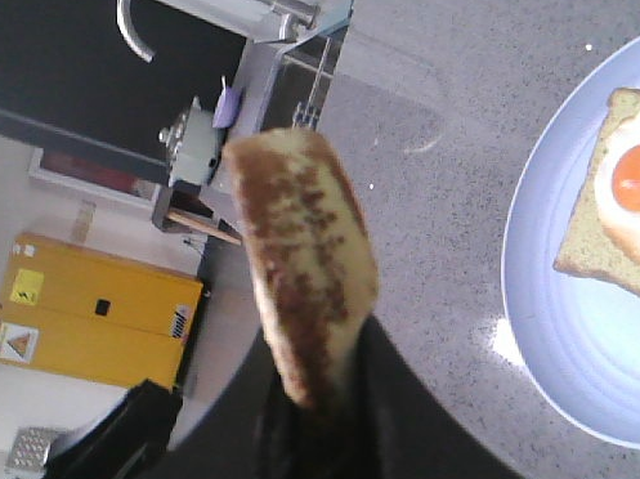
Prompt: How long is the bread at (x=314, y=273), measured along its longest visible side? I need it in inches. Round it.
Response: approx. 2 inches

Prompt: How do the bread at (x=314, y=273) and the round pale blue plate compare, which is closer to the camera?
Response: the bread

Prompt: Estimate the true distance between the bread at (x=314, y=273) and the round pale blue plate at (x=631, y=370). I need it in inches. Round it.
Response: approx. 12 inches

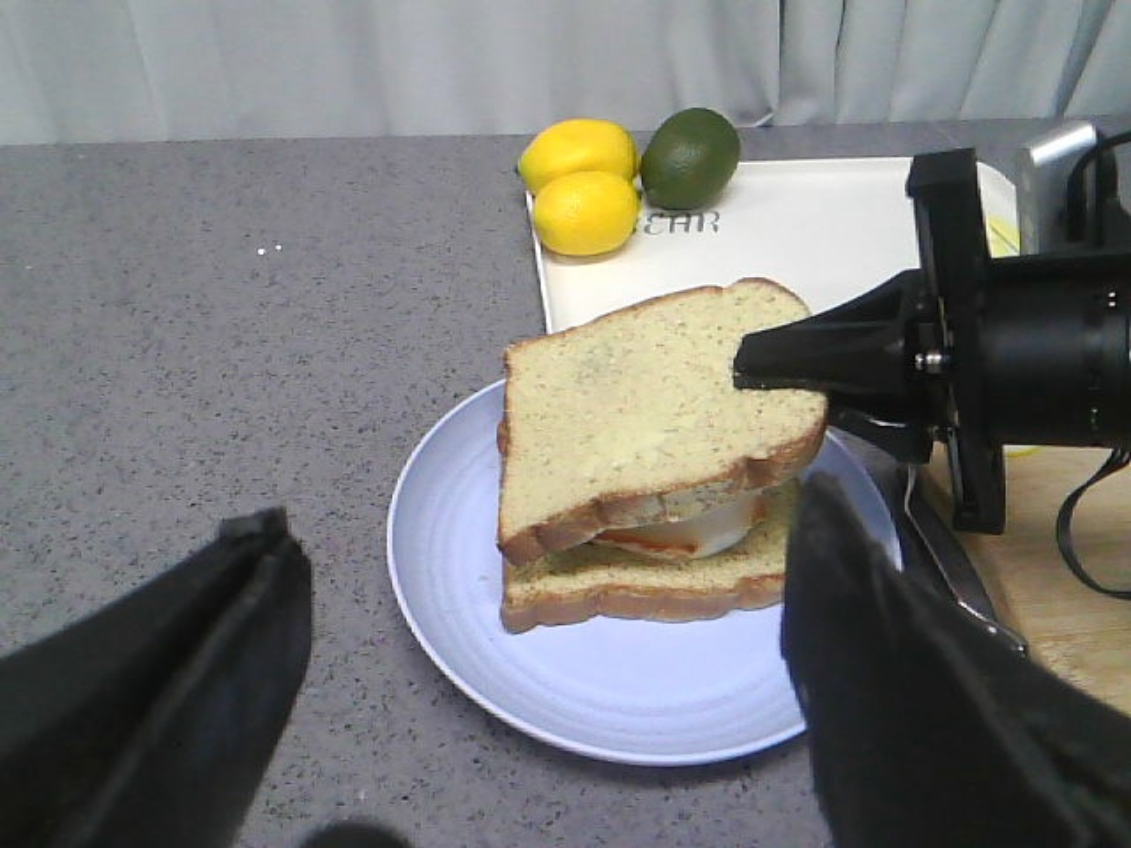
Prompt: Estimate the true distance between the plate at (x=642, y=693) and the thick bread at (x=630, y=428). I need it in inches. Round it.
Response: approx. 4 inches

